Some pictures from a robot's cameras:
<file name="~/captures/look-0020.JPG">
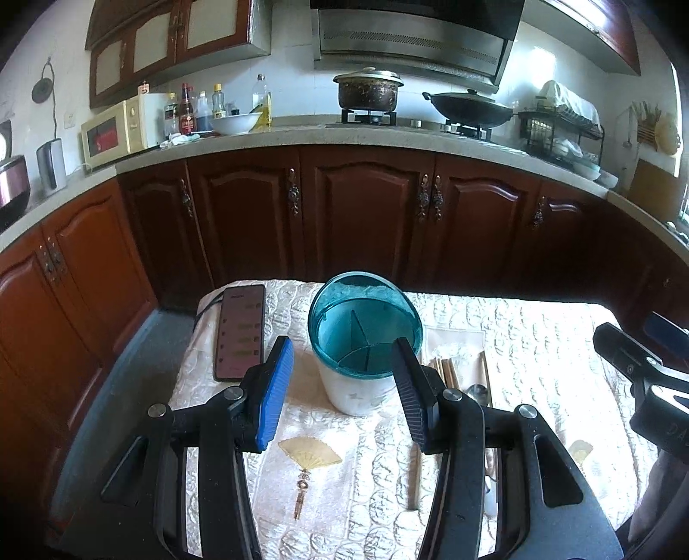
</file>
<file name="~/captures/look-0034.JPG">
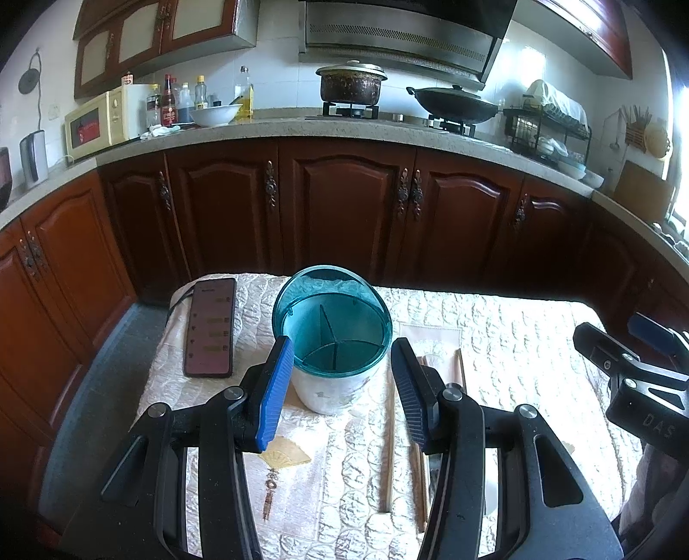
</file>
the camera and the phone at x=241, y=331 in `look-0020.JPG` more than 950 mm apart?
No
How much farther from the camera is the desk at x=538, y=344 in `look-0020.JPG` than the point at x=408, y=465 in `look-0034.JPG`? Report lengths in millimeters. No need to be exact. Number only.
118
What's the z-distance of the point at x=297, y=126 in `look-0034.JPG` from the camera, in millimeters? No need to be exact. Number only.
636
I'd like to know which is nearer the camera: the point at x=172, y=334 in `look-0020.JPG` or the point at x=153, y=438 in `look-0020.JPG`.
point at x=153, y=438 in `look-0020.JPG`
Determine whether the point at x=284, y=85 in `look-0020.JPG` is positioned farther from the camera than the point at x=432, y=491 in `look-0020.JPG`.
Yes
